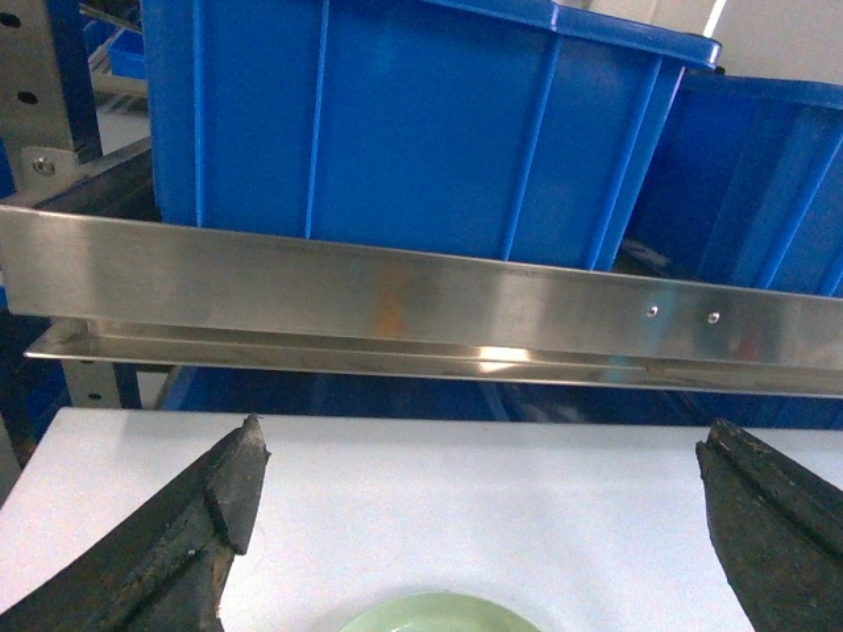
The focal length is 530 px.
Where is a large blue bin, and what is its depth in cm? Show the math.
Position in the image: (478, 128)
Edge pixels: (149, 90), (655, 143)
Size in pixels = sqrt((655 - 149)^2 + (143 - 90)^2) = 509 px
Actual size: about 31.2 cm
Depth = focal length * actual size / size in pixels = 530 * 31.2 / 509 = 32.5 cm
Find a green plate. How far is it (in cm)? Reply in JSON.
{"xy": [431, 611], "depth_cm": 32.5}
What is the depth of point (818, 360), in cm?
46.4
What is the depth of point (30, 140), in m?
0.394
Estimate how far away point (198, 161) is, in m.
0.304
